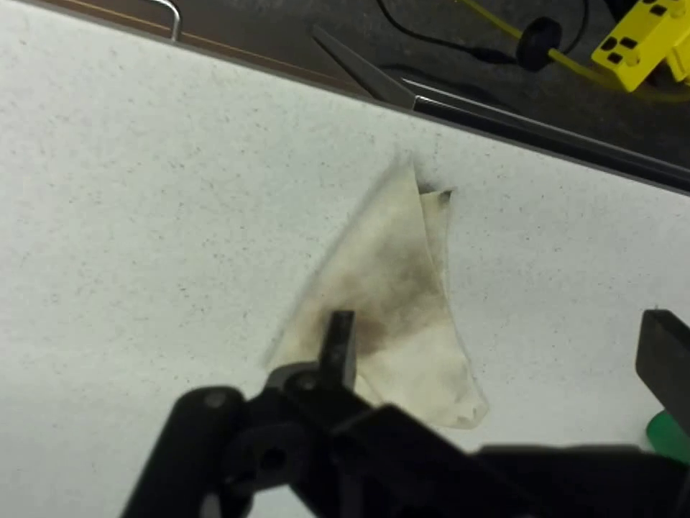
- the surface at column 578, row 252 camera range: 17.5 inches
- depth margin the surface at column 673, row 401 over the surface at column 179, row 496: 1.8 inches
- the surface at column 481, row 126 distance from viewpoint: 16.4 inches
